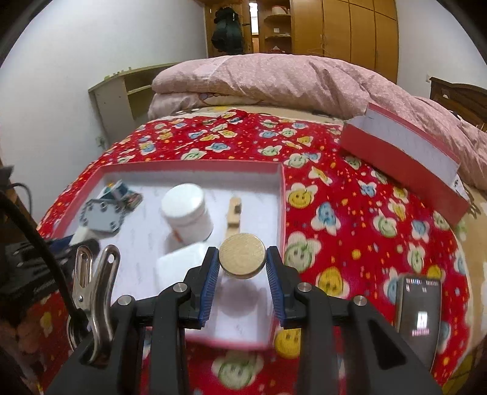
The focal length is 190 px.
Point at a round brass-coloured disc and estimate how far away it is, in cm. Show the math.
Location: (242, 259)
Endpoints: (242, 232), (242, 279)
Apparent span = 279 - 232 = 47 px
Real span ≈ 3.1 cm
Depth = focal length * real span / apparent span = 190 * 3.1 / 47 = 12.5 cm
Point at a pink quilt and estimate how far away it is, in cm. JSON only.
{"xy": [274, 79], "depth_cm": 53.7}
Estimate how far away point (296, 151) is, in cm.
28.1
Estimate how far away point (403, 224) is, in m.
0.169
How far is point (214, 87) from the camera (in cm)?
57.7
